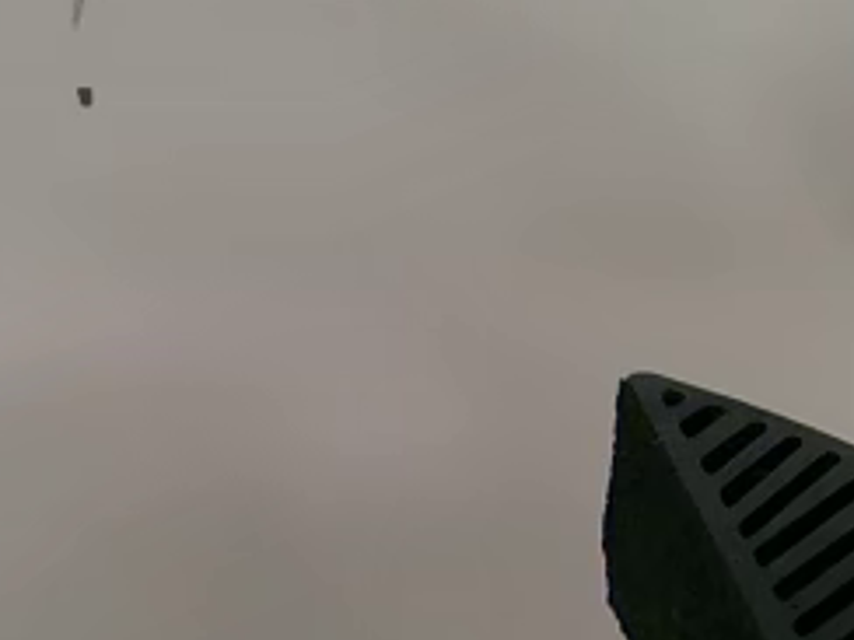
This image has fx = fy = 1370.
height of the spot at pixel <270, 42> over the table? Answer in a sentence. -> Its height is 0.0 inches.
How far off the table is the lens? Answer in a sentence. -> It's 10.2 inches up.
